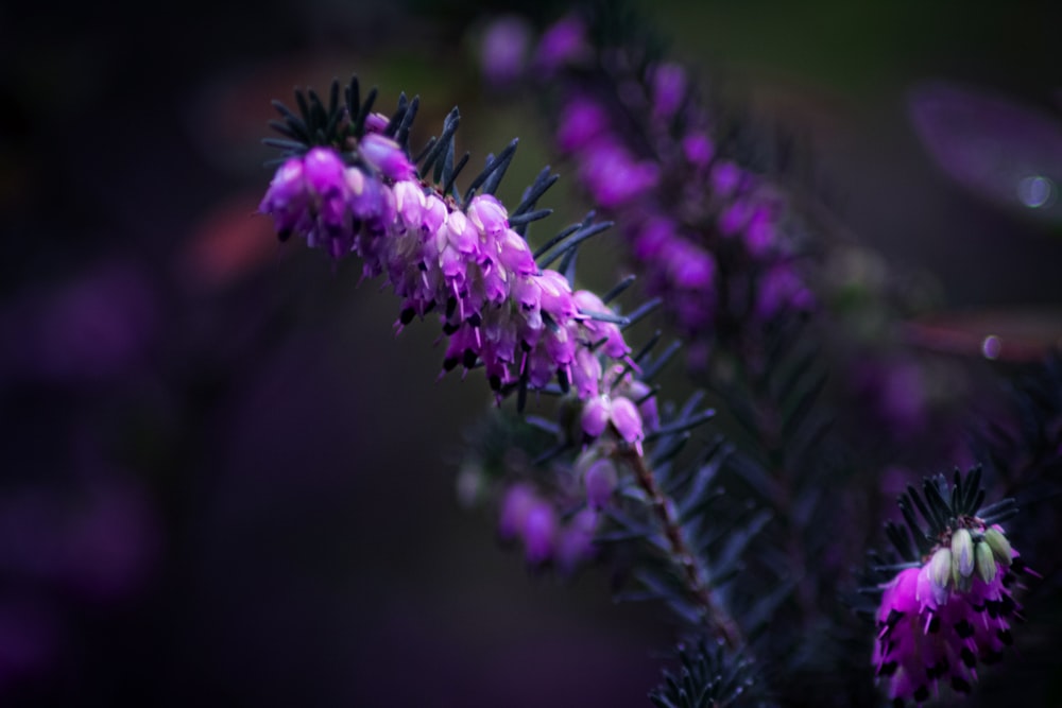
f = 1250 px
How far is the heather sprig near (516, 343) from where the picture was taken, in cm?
The camera is 11.6 centimeters from the heather sprig near (516, 343).
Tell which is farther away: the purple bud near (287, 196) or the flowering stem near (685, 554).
Farther: the flowering stem
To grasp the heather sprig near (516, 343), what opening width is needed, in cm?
Something like 2.0 centimeters.
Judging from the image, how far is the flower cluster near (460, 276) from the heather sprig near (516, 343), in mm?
Somewhere around 9 millimeters.
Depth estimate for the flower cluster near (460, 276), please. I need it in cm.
Depth: 11.2 centimeters.
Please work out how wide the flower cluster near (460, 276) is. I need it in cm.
About 1.4 centimeters across.
